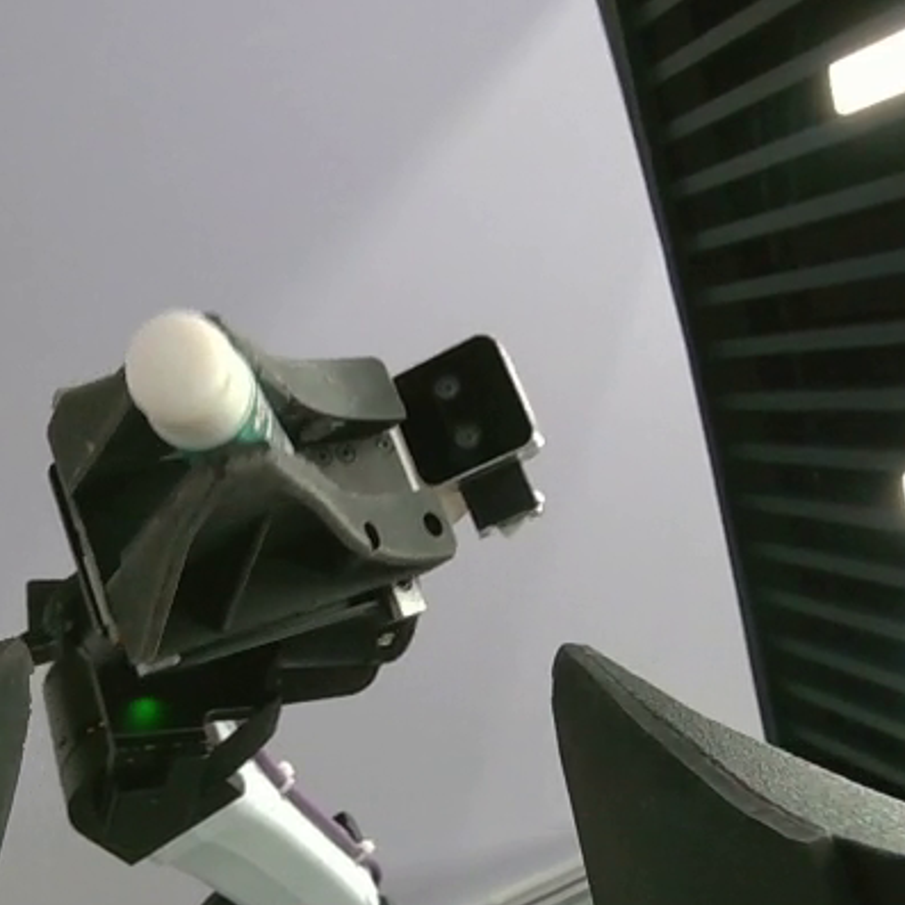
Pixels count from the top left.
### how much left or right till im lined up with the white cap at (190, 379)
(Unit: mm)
Maybe 16 mm left.

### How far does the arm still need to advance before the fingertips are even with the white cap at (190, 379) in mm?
Close to 34 mm.

